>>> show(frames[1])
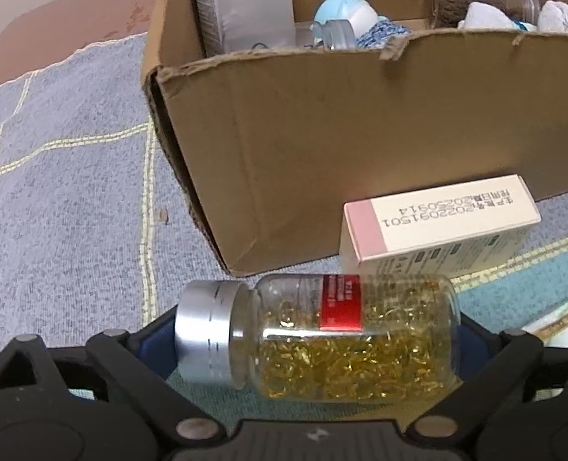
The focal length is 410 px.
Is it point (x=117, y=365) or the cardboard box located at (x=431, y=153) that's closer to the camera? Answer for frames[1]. Checking point (x=117, y=365) against the cardboard box located at (x=431, y=153), the one with less depth is point (x=117, y=365).
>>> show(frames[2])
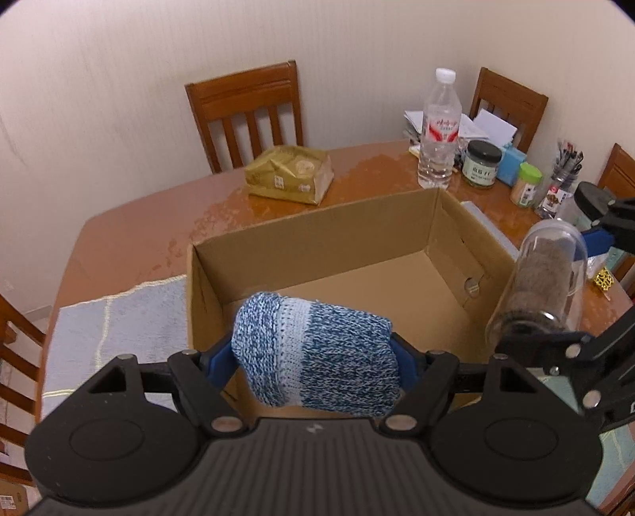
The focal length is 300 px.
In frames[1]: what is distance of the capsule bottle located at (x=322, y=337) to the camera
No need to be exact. The range from the camera to the capsule bottle located at (x=322, y=337) is 12 cm.
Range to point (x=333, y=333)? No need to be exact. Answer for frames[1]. Along the camera's viewing axis, point (x=333, y=333) is 12 cm out.
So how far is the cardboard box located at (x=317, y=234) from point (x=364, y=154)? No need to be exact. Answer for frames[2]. The 3D distance between the cardboard box located at (x=317, y=234) and point (x=364, y=154) comes to 36 cm.
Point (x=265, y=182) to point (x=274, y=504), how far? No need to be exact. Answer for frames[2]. The straight-line distance between point (x=265, y=182) and point (x=274, y=504) is 49 cm.
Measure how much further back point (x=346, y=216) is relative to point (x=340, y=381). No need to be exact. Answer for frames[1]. The range offset of point (x=346, y=216) beyond point (x=340, y=381) is 3 cm.
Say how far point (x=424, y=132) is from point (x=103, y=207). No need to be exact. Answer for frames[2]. Taking depth into account, point (x=424, y=132) and point (x=103, y=207) are 120 cm apart.
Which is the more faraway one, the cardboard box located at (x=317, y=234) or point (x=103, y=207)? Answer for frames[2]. Looking at the cardboard box located at (x=317, y=234) and point (x=103, y=207), the one further back is point (x=103, y=207).
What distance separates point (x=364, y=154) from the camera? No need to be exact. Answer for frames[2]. Judging by eye, point (x=364, y=154) is 60 cm from the camera.
